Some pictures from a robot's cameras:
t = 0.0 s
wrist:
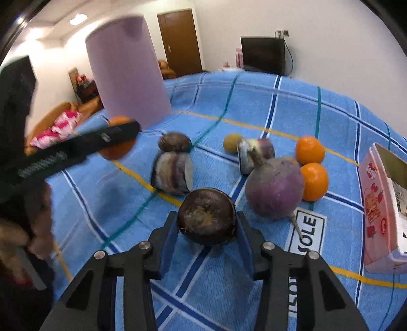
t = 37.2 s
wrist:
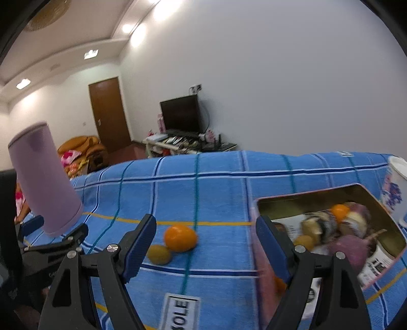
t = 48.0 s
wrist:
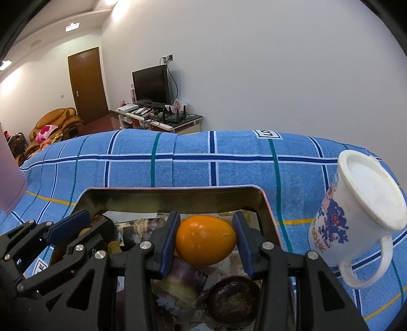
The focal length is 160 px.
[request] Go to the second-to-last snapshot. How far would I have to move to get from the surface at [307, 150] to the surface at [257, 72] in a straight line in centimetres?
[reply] 74.2
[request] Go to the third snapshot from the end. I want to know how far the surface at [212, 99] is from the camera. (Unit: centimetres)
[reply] 26.9
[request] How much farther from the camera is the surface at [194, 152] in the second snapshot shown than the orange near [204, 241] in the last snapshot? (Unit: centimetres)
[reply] 136.5
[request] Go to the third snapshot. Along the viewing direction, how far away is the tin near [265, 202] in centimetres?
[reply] 13.2
